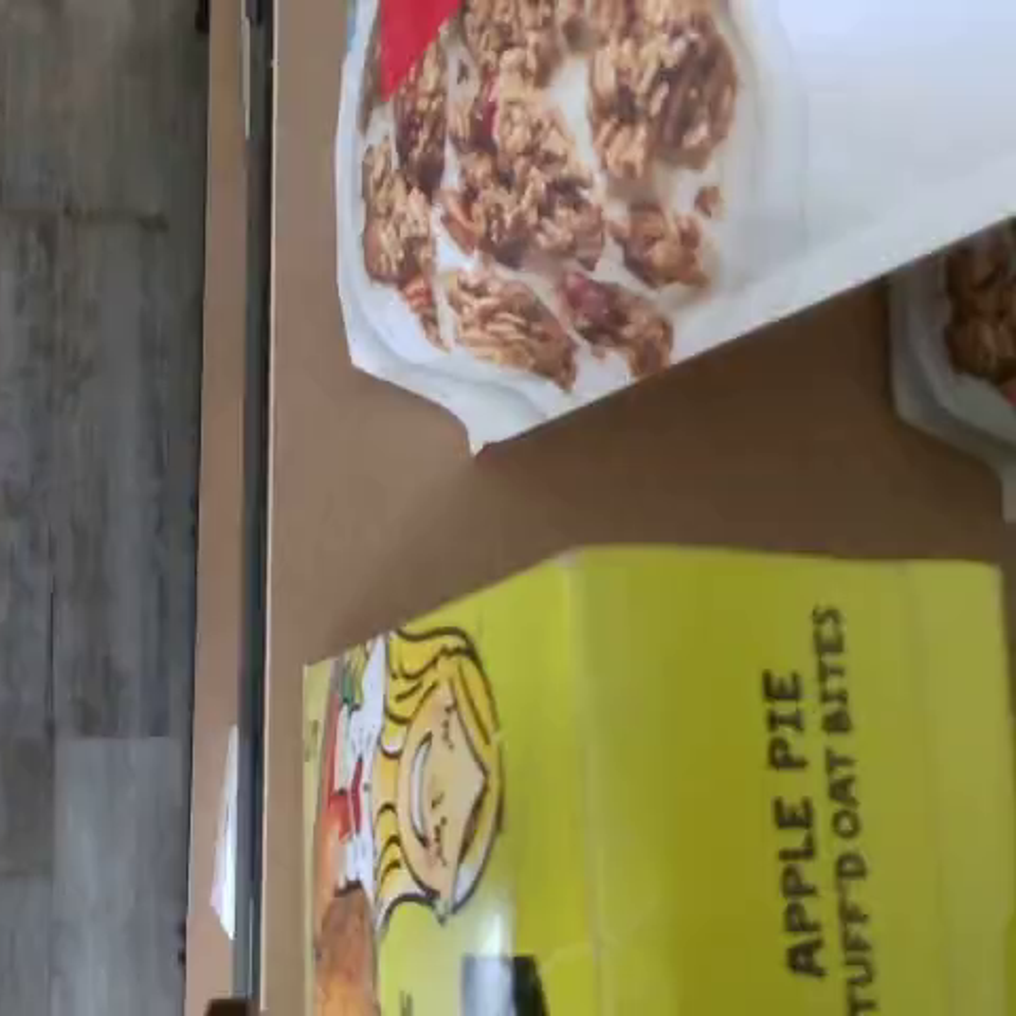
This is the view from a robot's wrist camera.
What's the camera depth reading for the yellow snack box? 4.8 inches
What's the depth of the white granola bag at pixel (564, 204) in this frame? 7.9 inches
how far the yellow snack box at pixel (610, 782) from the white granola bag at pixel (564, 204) 4.3 inches
